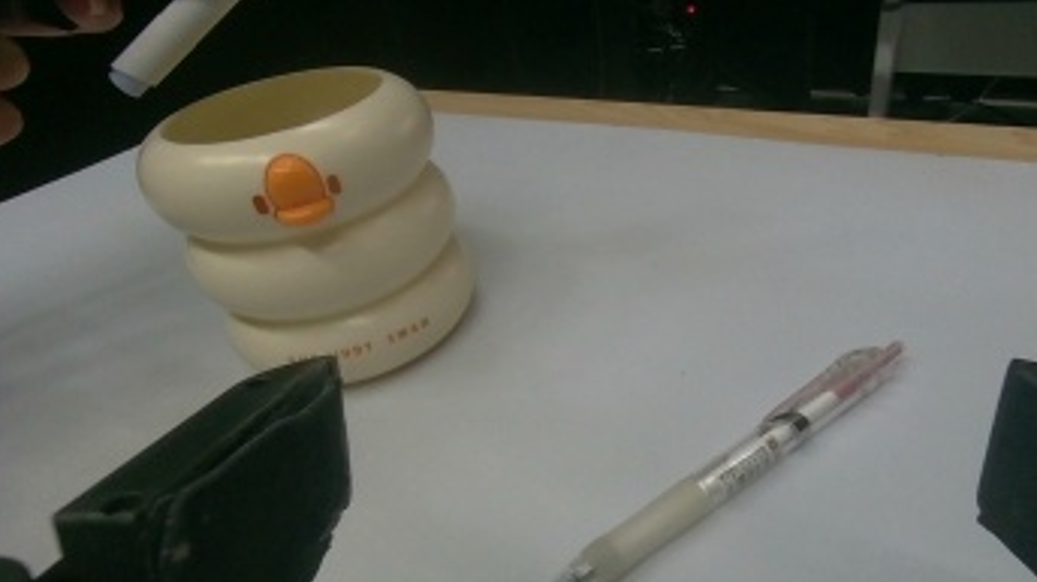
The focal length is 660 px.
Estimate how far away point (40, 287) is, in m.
0.36
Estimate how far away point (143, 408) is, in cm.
26.5
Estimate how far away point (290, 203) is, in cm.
20.3
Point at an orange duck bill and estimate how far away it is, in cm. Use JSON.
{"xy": [293, 185], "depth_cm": 20.0}
